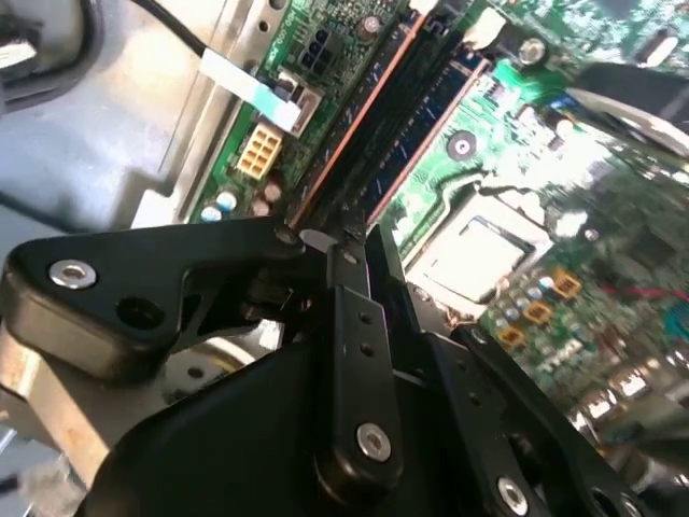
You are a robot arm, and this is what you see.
**Question:** farther from camera: the point at (672, 467) or the ram located at (355, 119)?
**Answer:** The point at (672, 467)

**Question:** What's the camera's distance to the point at (79, 98)?
**Answer:** Roughly 17.4 centimeters

**Question:** please estimate depth for the point at (494, 47)
**Answer:** Roughly 13.4 centimeters

**Question:** What's the distance to the point at (525, 293) from the camera position?
**Answer:** Roughly 20.1 centimeters

**Question:** Estimate depth: the point at (509, 455).
**Answer:** Roughly 7.2 centimeters

